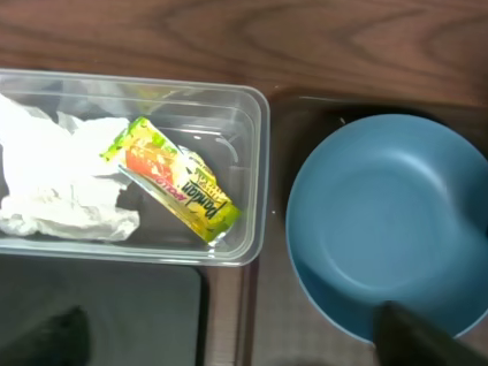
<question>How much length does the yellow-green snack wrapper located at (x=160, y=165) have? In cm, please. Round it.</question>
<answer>13 cm</answer>
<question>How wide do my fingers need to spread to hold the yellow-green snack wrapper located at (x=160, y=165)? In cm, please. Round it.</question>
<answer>6 cm</answer>
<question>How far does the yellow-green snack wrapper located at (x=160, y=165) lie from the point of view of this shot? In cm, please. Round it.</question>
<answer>35 cm</answer>
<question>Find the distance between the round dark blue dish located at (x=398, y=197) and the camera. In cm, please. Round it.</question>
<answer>37 cm</answer>
